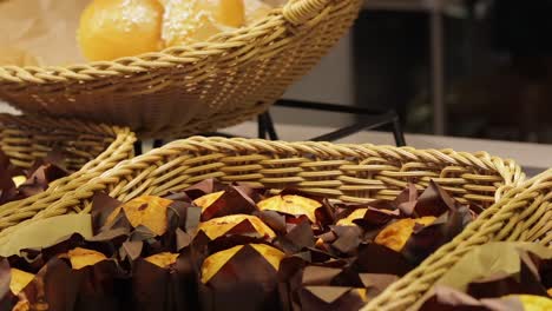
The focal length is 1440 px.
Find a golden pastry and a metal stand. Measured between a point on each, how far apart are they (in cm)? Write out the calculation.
Golden pastry: pixel (229, 253), depth: about 112.2 cm
Metal stand: pixel (340, 133), depth: about 159.2 cm
Offset across the image: about 14.8 cm
Depth offset = 159.2 - 112.2 = 47.0 cm
Distance = sqrt(offset across the image^2 + depth offset^2) = sqrt(14.8^2 + 47.0^2) = 49.3 cm
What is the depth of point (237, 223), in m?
1.17
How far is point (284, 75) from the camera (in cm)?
158.4
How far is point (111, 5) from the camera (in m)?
1.58
